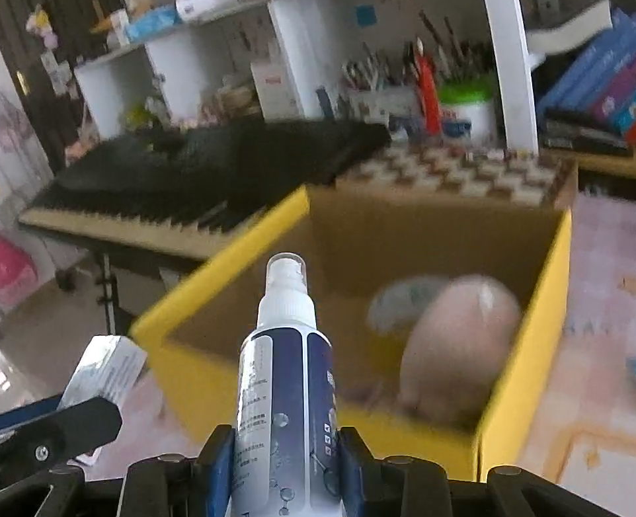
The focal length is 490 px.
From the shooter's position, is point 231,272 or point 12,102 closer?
point 231,272

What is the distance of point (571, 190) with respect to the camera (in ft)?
1.763

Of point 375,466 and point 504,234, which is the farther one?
point 504,234

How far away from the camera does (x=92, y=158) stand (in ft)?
3.912

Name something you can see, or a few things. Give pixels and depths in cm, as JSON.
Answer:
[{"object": "pink plush", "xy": [457, 344], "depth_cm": 27.0}, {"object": "checkered board", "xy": [460, 172], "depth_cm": 57.5}, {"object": "spray bottle", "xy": [288, 404], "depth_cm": 12.2}]

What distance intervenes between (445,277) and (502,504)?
34.5 cm

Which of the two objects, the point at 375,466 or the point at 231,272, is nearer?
the point at 375,466

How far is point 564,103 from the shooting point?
1.984 ft

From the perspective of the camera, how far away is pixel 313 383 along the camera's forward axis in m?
0.132

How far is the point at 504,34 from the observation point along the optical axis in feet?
1.736

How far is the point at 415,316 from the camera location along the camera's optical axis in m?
0.414

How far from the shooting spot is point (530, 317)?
0.231 metres

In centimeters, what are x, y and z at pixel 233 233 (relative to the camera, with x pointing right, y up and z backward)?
(-11.2, 3.4, -64.8)

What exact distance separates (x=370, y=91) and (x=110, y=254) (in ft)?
1.768

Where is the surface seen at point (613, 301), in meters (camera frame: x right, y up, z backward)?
(0.271, -0.031, -0.392)

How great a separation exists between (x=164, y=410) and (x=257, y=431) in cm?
32.4

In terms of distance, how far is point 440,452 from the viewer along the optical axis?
0.192m

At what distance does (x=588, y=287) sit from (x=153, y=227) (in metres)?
0.617
